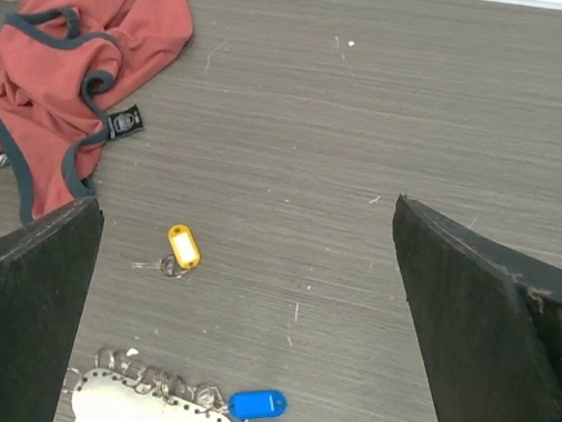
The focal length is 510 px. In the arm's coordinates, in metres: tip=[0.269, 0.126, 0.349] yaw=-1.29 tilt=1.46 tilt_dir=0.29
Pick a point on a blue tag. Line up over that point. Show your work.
Blue tag: pixel (249, 404)
Going straight down, the gripper lands at: (288, 388)
Offset right in the picture ≈ -0.032 m
Offset up in the picture ≈ -0.014 m
Picture right, in the arm's axes = (cos(yaw), sin(yaw)) = (cos(-1.29), sin(-1.29)) = (0.277, -0.961)
Picture up, in the arm's axes = (-sin(yaw), cos(yaw)) = (0.961, 0.277)
Move = offset right * picture right + offset up * picture up = -0.032 * (0.277, -0.961) + (-0.014) * (0.961, 0.277) = (-0.022, 0.027) m
Target = tip + move = (0.269, 0.126) + (-0.022, 0.027) = (0.247, 0.153) m
Distance to move = sqrt((-0.022)^2 + 0.027^2) = 0.035 m
Already lined up (within 0.02 m)? 0.035 >= 0.02, so no
